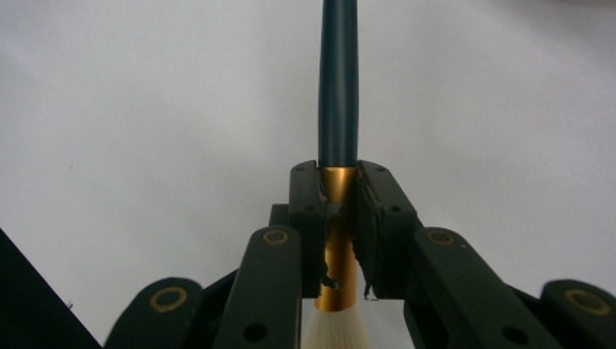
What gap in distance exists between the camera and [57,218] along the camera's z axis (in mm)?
185

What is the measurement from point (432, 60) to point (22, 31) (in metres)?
0.24

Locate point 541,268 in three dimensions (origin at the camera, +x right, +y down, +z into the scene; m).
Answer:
(0.105, 0.042, 0.141)

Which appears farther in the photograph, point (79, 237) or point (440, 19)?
point (79, 237)

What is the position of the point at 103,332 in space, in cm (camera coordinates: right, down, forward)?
(-11.5, 8.9, 17.6)

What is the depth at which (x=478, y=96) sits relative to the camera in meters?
0.15

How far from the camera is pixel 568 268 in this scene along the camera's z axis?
0.14 meters

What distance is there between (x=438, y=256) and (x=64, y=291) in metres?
0.21

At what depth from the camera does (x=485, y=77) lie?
0.15 m

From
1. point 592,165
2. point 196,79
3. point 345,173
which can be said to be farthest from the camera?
point 196,79

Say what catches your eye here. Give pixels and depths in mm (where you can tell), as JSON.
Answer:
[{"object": "brush", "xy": [337, 93], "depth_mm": 82}, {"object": "pale bristles", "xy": [334, 332]}]

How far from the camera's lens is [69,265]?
182 millimetres

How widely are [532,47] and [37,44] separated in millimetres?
276

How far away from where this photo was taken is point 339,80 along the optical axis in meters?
0.08

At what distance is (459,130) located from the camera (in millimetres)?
149

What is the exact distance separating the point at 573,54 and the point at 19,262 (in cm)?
31.6

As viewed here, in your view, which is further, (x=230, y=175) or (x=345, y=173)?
(x=230, y=175)

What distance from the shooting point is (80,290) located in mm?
180
